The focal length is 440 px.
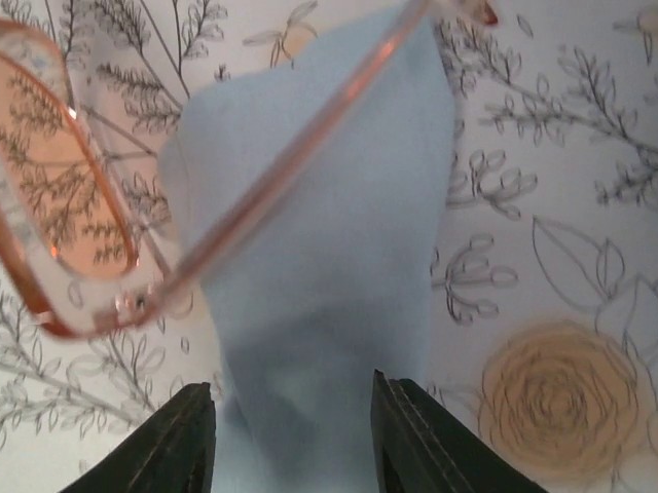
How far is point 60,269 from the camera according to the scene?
0.222 ft

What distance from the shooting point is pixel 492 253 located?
10.8 centimetres

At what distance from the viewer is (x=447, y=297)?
0.108 meters

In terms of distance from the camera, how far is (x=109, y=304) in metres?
0.076

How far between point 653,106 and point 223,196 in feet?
0.337

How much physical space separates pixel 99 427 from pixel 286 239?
69mm

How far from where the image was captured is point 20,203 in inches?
2.57

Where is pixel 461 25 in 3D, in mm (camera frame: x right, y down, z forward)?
(31, -53, 107)

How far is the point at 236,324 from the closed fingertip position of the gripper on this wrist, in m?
0.026

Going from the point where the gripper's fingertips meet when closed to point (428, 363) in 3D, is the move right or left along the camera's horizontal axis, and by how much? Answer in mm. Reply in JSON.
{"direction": "right", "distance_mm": 30}

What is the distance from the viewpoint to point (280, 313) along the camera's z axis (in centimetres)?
10.7

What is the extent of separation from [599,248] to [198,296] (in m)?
0.097

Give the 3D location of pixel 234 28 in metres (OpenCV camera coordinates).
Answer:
(-0.023, -0.054, 0.107)

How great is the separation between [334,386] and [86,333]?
6.1cm

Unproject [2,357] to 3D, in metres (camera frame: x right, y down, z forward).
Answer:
(-0.085, 0.029, 0.108)

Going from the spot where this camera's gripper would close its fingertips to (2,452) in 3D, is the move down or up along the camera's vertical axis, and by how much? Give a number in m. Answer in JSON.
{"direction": "down", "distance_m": 0.020}

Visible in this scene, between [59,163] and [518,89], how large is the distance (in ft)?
0.376

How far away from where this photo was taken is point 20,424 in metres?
0.108

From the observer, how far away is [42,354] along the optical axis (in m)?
0.108

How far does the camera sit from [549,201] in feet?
0.355

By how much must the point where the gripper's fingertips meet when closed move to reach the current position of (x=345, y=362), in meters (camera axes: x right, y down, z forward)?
(0.010, -0.007, 0.013)

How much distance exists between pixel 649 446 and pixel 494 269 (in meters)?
0.055
